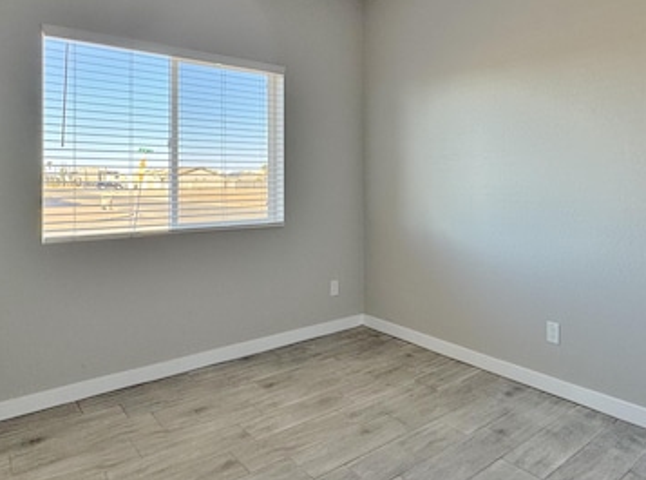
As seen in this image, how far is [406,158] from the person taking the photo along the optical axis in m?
3.50

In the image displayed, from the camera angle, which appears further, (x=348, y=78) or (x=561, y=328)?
(x=348, y=78)

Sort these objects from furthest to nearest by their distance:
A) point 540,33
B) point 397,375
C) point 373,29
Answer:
point 373,29
point 397,375
point 540,33

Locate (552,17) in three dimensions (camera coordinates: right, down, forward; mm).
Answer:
(1320, -1277, 2442)

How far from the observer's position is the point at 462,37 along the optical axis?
296 centimetres

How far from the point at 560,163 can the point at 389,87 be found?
1.53 metres

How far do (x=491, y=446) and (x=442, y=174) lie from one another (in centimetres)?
171

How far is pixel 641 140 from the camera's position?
2173mm

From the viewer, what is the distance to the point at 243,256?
11.0 feet

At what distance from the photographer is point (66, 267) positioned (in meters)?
2.73

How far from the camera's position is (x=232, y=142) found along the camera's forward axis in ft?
10.6

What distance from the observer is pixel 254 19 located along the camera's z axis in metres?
3.14

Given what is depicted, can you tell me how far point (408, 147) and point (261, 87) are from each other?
3.85 ft

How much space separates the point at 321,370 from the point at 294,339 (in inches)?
21.4

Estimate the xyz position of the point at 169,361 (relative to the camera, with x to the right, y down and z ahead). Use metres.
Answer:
(-0.94, 0.72, 3.13)

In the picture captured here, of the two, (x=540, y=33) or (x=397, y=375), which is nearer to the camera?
(x=540, y=33)

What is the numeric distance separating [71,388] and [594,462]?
2.65 m

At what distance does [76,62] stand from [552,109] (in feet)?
8.84

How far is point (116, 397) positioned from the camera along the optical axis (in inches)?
113

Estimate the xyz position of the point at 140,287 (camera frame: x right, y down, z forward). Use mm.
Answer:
(-1085, 254, 2981)

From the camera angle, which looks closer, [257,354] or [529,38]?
[529,38]

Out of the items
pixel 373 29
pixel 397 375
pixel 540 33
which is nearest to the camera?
pixel 540 33

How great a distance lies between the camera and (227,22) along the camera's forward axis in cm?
303
